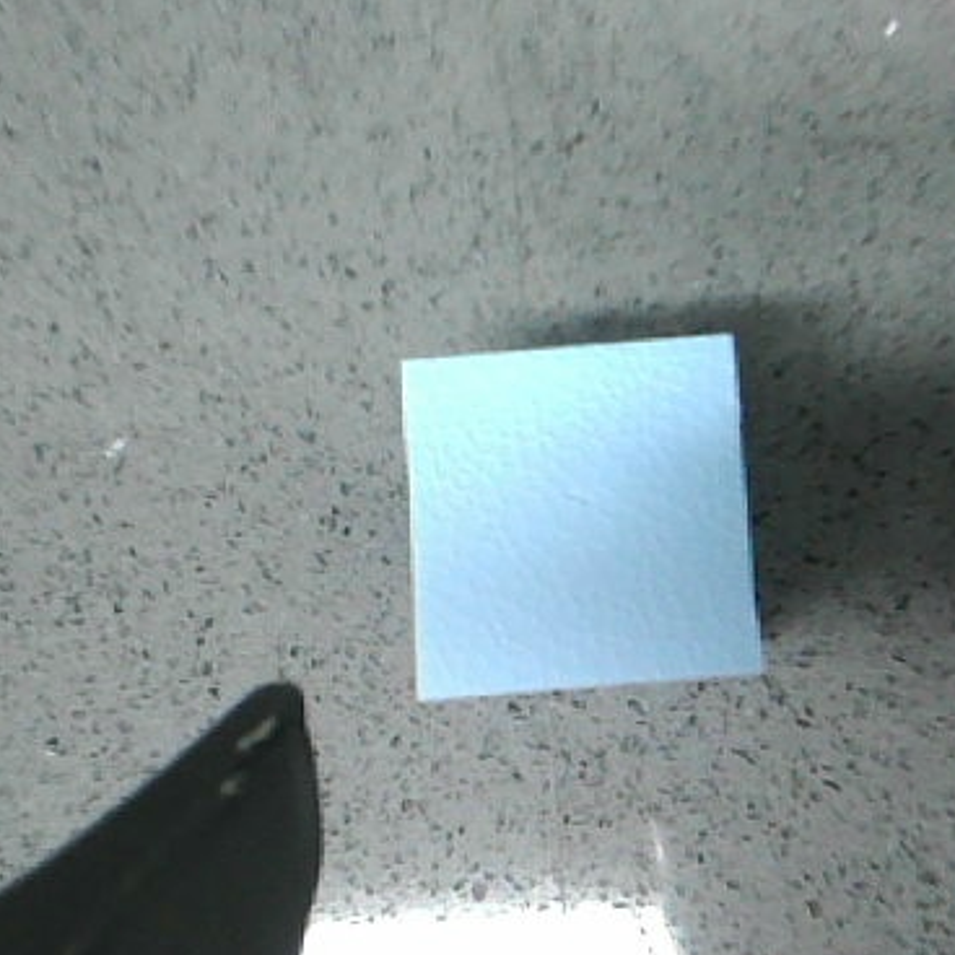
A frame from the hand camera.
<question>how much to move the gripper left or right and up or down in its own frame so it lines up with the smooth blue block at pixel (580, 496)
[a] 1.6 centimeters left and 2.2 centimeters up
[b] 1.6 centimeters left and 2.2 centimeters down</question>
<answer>[b]</answer>
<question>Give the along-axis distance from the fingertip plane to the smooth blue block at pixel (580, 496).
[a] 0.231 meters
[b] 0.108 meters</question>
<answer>[b]</answer>
